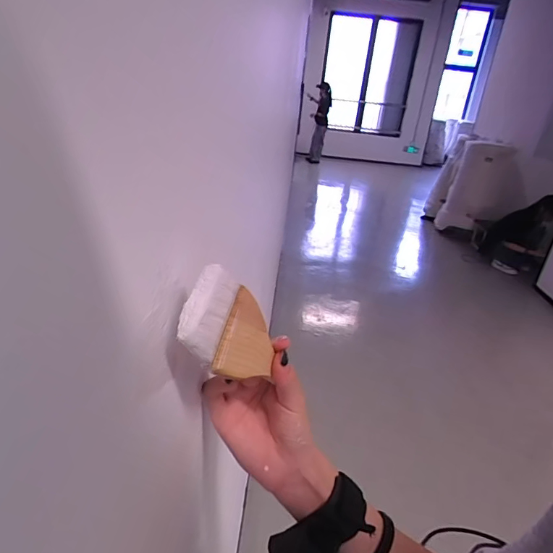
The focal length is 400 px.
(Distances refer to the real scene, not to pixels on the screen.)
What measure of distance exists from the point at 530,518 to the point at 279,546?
5.707ft

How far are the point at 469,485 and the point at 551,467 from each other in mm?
378

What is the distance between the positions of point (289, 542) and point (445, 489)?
5.422ft

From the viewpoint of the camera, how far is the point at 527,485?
5.463ft

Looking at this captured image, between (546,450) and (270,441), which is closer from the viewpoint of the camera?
(270,441)

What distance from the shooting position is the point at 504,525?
1.53m

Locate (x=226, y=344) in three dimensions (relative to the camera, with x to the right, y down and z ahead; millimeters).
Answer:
(-26, 36, 215)

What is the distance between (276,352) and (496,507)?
179.0cm

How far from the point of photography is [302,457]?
32.5 centimetres

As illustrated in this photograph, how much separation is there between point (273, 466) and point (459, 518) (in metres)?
1.65

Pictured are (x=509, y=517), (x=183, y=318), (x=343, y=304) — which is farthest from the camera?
(x=343, y=304)

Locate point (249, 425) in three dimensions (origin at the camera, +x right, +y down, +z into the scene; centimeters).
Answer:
(-2.2, 12.1, 32.6)

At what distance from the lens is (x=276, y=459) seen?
1.050 ft

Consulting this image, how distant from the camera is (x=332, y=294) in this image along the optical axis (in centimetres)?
287.9

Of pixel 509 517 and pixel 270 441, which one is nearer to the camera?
pixel 270 441

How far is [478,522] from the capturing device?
61.05 inches

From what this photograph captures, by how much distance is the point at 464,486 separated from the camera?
5.471 feet

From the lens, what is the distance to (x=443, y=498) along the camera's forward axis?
5.352ft

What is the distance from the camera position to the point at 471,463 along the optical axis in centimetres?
176.9

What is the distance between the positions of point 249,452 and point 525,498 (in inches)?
71.58

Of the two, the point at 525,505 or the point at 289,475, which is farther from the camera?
the point at 525,505

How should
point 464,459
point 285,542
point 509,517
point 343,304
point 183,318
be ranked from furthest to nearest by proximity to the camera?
point 343,304 → point 464,459 → point 509,517 → point 285,542 → point 183,318

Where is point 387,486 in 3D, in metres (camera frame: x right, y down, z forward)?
(0.453, 0.858, 1.642)
